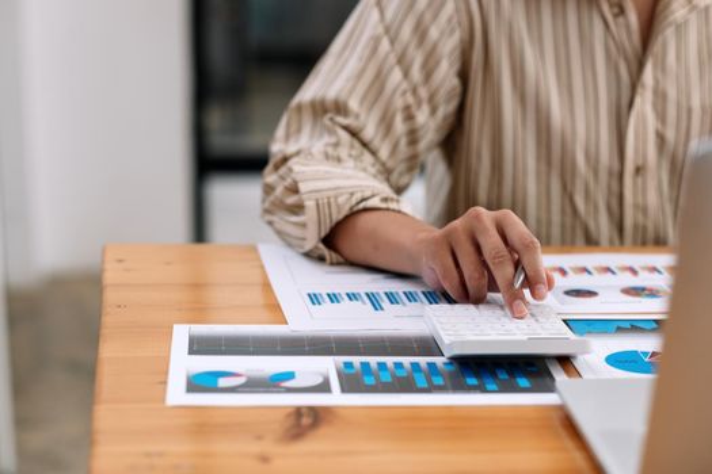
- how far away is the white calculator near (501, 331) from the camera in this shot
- 121.9 centimeters
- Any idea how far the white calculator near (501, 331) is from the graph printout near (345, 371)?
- 13.3 centimeters
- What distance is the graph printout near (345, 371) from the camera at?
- 116.7 centimeters
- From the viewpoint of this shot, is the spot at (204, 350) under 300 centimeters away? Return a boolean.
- True
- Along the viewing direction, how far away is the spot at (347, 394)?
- 112.8 centimeters
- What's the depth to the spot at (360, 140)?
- 165.9 centimeters
